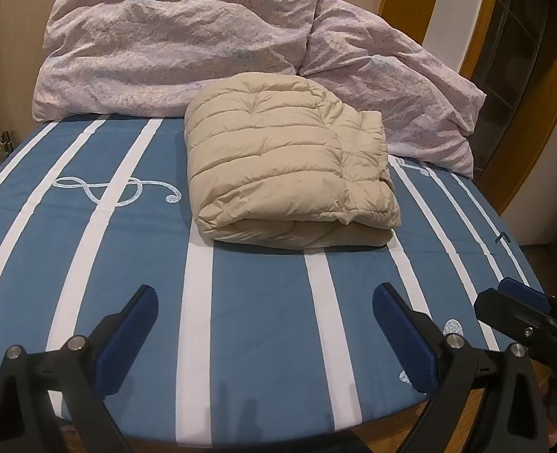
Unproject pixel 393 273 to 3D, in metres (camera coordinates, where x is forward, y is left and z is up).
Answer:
(0.319, -0.152, -0.063)

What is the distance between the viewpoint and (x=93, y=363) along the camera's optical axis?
5.1 centimetres

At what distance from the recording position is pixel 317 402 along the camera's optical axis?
192 millimetres

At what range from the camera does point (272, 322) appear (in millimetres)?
240

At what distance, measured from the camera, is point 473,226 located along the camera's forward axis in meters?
0.466

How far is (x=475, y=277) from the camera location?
13.83 inches

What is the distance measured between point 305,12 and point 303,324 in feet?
1.983

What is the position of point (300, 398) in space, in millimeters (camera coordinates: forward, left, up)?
(193, -20, -150)

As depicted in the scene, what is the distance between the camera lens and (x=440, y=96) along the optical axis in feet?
1.657

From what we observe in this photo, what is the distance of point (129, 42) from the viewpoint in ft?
1.237

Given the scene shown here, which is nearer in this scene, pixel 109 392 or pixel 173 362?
pixel 109 392

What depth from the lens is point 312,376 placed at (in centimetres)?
20.9

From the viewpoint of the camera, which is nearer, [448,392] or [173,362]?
[448,392]

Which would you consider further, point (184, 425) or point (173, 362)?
point (173, 362)

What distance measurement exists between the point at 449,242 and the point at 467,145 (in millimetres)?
450

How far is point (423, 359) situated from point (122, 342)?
0.323ft

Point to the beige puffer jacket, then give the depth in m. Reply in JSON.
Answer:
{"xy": [289, 167], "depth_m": 0.279}
